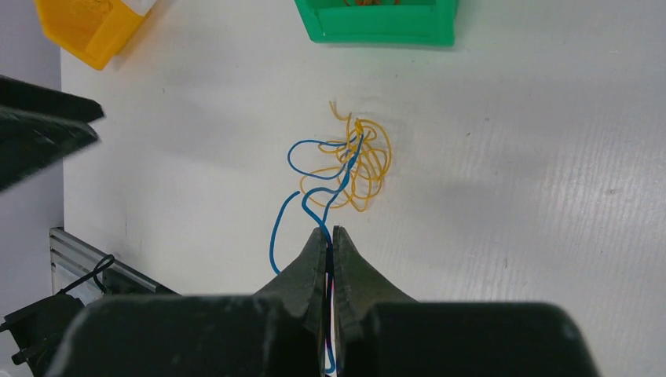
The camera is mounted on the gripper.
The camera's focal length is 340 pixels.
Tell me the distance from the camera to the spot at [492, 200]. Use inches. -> 10.2 in
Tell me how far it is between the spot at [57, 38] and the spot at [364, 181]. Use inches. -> 17.3 in
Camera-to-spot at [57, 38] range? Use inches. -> 16.9 in
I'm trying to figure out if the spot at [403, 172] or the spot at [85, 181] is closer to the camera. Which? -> The spot at [403, 172]
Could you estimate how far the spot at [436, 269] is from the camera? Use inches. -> 11.2 in
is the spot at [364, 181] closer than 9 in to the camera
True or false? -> False
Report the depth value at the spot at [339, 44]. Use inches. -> 12.2 in
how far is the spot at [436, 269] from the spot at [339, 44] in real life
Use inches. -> 8.6 in
